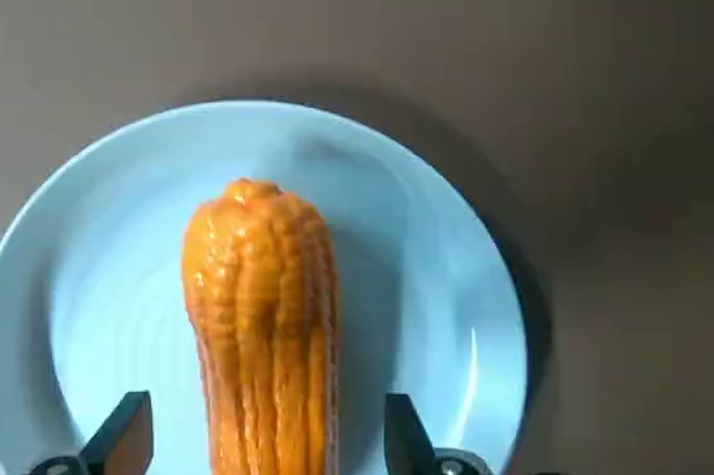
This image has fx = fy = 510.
**Question:** How far left/right must the TCP travel to sit in line with the blue plate at [81, 319]?
A) right 2.7 inches
B) left 2.7 inches
**Answer:** B

**Question:** Distance the end effector must still advance to come level with the blue plate at [81, 319]?
A) 0.2 inches
B) 0.3 inches
C) 1.0 inches
D) 0.5 inches
**Answer:** C

**Question:** Up or down, in the image from the gripper's camera, to point the fingers at the blue plate at [81, 319]?
A) down
B) up
**Answer:** B

